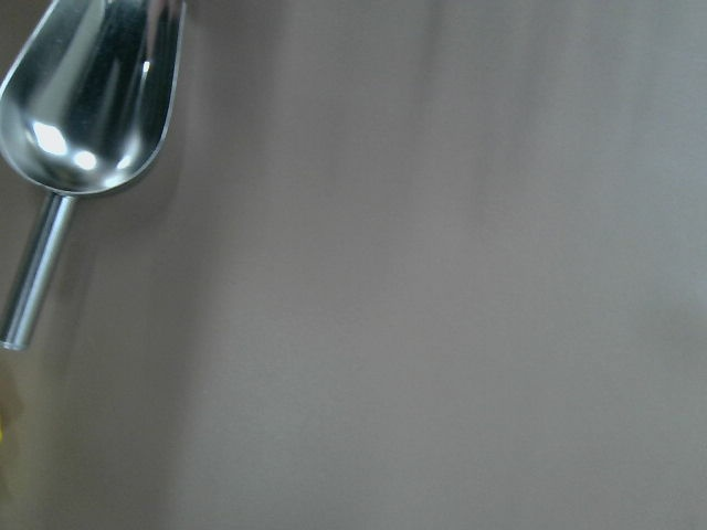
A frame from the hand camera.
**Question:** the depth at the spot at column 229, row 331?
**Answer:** 35.0 centimeters or so.

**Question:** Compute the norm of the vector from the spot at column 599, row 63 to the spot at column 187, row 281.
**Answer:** Best guess: 31.6 centimeters.

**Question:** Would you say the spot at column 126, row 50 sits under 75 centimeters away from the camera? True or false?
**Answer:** True.

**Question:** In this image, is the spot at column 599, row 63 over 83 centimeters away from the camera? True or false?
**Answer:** False.

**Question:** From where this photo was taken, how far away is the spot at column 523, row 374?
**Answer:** Somewhere near 36.6 centimeters.

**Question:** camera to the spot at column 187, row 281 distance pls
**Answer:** The depth is 34.5 centimeters.

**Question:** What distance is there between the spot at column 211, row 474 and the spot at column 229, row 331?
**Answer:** 10.3 centimeters or so.

